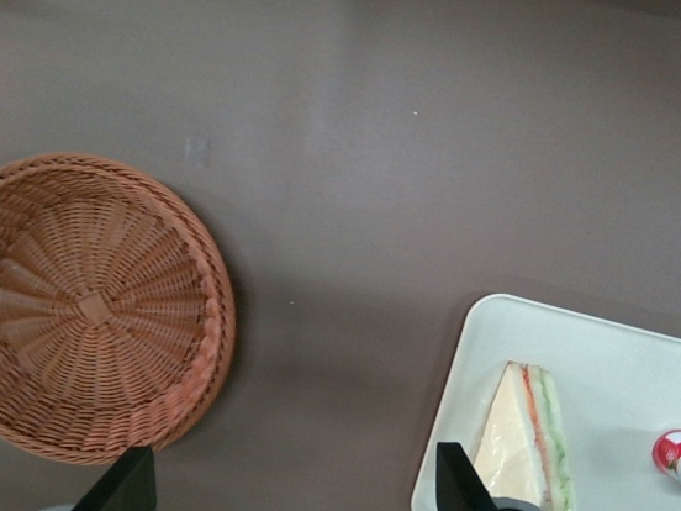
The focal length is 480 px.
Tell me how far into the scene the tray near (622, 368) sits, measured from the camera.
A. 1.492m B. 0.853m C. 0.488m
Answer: C. 0.488m
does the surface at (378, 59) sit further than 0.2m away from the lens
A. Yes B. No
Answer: A. Yes
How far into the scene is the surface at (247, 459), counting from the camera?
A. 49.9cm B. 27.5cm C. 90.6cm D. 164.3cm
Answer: A. 49.9cm
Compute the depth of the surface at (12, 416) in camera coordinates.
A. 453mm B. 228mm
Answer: A. 453mm
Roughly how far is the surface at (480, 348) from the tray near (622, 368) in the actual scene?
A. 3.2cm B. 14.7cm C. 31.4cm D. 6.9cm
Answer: B. 14.7cm
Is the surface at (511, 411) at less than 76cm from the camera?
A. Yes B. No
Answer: A. Yes
